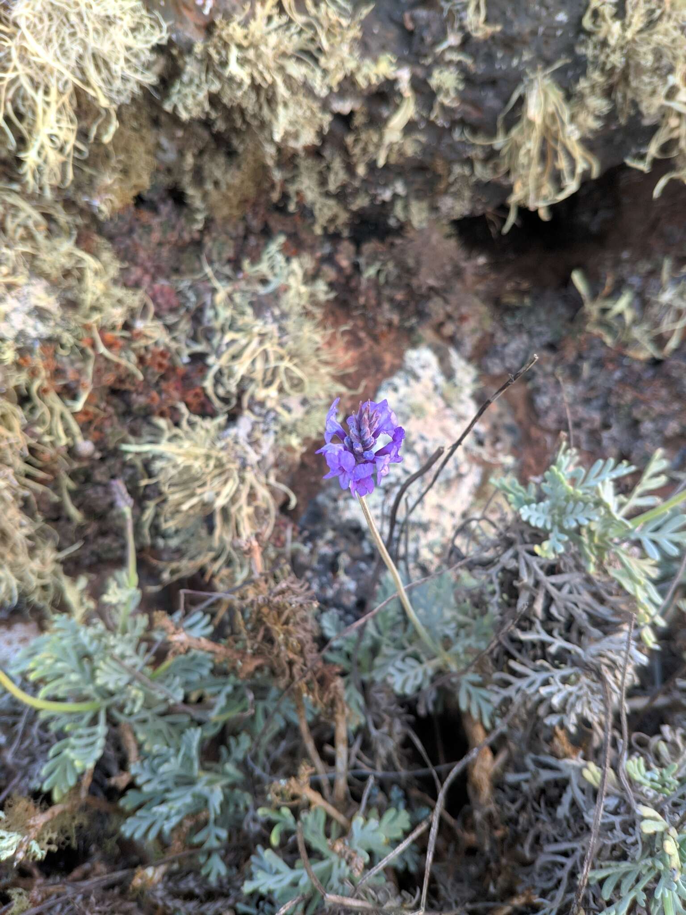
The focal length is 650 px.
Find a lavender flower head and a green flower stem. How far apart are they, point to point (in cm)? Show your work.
Lavender flower head: pixel (361, 446), depth ≈ 17.0 cm
Green flower stem: pixel (402, 587), depth ≈ 20.4 cm
Difference in the image plane ≈ 4.6 cm
Depth difference = 20.4 − 17.0 = 3.4 cm
Total distance = √(difference in the image plane² + depth difference²) = √(4.6² + 3.4²) = 5.7 cm
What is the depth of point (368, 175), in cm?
30.3
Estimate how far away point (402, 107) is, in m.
0.273
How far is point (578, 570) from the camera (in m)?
0.239
